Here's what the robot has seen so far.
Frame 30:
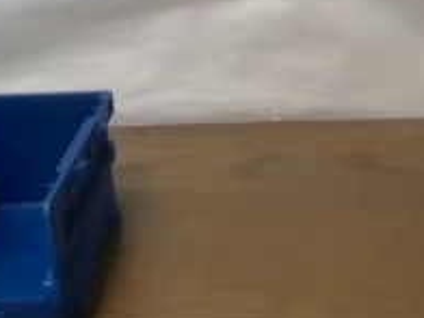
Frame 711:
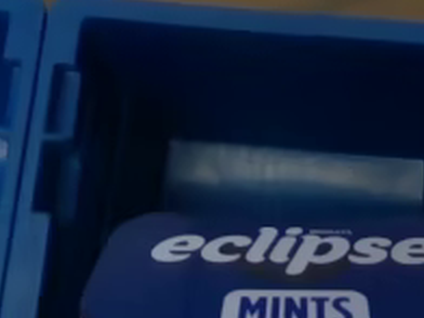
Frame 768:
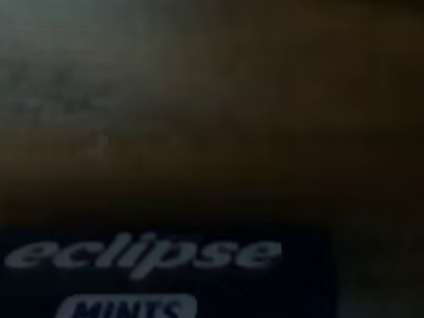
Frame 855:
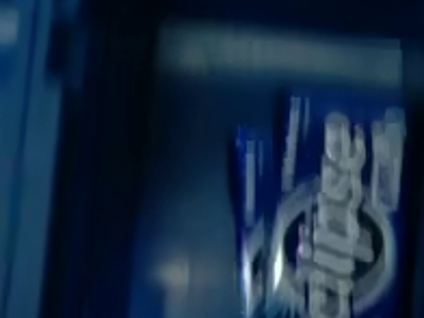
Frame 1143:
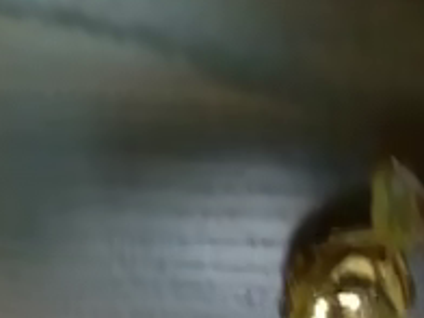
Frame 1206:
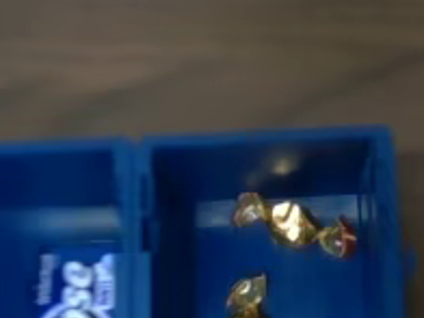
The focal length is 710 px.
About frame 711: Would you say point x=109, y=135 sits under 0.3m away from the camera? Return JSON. {"estimate": true}
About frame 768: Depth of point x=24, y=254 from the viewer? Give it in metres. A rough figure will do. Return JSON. {"estimate_m": 0.08}
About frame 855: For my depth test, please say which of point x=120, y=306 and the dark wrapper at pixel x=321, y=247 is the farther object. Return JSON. {"estimate": "point x=120, y=306"}
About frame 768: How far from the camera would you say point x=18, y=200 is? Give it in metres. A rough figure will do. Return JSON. {"estimate_m": 0.09}
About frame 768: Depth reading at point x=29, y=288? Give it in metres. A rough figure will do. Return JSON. {"estimate_m": 0.08}
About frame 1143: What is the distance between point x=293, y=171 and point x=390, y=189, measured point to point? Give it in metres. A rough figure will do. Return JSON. {"estimate_m": 0.02}
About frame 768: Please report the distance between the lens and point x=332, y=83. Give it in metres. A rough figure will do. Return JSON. {"estimate_m": 0.08}
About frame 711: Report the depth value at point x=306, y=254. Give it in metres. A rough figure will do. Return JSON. {"estimate_m": 0.06}
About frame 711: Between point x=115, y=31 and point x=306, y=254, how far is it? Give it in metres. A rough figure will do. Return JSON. {"estimate_m": 0.10}
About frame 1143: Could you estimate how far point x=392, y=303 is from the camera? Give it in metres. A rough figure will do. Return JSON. {"estimate_m": 0.11}
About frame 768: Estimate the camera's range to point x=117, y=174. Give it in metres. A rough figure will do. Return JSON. {"estimate_m": 0.08}
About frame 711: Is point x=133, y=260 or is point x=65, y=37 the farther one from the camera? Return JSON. {"estimate": "point x=65, y=37"}
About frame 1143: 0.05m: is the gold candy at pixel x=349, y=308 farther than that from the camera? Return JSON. {"estimate": true}
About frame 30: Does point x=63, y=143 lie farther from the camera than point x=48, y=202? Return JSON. {"estimate": true}
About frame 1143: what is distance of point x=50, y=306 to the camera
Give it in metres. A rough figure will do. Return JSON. {"estimate_m": 0.14}
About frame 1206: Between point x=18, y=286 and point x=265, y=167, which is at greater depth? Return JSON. {"estimate": "point x=18, y=286"}
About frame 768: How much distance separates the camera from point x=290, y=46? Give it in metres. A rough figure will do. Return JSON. {"estimate_m": 0.08}
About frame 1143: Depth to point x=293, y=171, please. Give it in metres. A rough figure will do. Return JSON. {"estimate_m": 0.12}
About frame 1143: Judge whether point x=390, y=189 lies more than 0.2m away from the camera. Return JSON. {"estimate": false}
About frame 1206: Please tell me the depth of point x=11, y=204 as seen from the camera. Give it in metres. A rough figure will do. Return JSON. {"estimate_m": 0.35}
